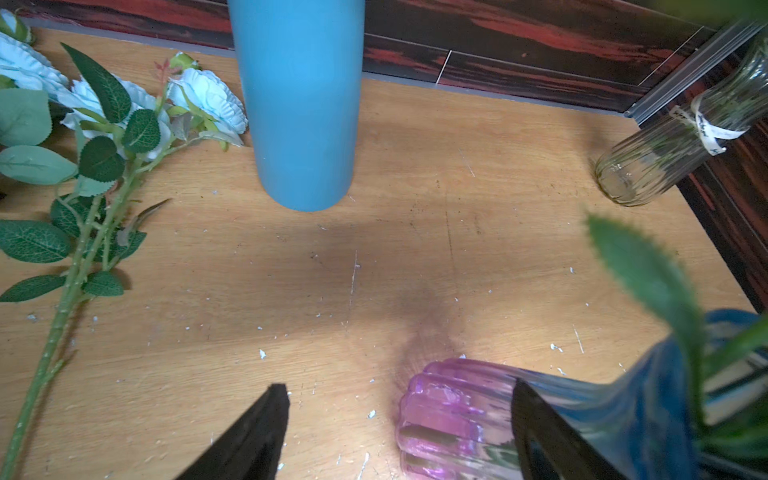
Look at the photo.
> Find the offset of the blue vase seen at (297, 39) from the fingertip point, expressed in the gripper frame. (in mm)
54 left, 116 up and 123 forward
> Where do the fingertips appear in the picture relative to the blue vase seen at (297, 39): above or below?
below
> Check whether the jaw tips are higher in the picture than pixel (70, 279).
no
